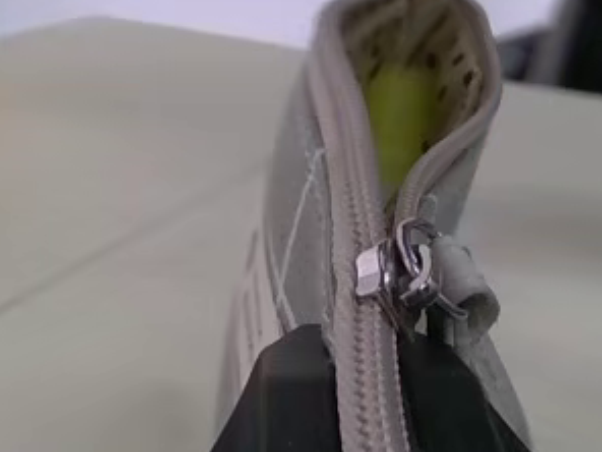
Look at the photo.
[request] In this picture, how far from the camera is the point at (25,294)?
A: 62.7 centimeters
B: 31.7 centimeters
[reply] B: 31.7 centimeters
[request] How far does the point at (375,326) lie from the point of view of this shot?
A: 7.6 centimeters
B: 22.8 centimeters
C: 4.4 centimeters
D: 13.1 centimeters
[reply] A: 7.6 centimeters
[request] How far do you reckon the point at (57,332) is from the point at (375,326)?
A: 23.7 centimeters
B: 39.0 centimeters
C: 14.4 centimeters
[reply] A: 23.7 centimeters
